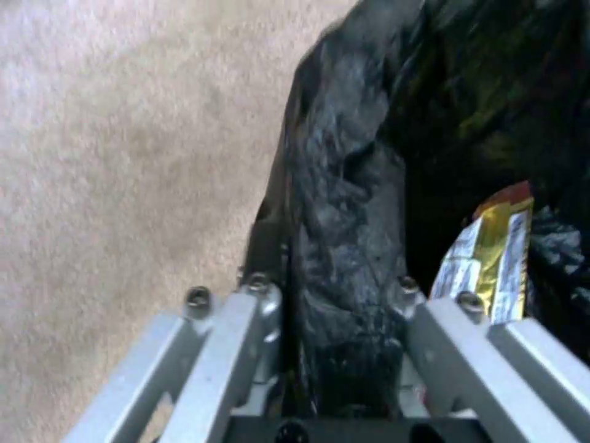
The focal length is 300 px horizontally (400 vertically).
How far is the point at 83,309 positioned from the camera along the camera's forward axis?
0.301 meters

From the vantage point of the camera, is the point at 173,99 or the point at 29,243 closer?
the point at 29,243

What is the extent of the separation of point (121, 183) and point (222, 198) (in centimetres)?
11.1

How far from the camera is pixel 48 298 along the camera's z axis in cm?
29.5

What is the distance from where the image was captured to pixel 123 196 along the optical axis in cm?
33.4

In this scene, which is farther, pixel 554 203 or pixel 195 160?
pixel 195 160

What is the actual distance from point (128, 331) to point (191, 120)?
0.195 meters

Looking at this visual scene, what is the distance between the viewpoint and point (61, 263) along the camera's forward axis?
305mm

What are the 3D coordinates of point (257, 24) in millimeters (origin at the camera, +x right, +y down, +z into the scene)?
(-53, -210, 428)

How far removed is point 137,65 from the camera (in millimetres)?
371

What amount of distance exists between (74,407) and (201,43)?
34.2cm

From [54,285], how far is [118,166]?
0.111m

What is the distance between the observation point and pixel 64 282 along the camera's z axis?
30.2cm

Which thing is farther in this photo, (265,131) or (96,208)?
(265,131)

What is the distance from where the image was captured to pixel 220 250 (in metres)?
0.348

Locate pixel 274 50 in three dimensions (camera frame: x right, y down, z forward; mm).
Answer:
(-29, -181, 426)

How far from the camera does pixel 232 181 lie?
369mm

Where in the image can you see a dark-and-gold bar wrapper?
(491,258)
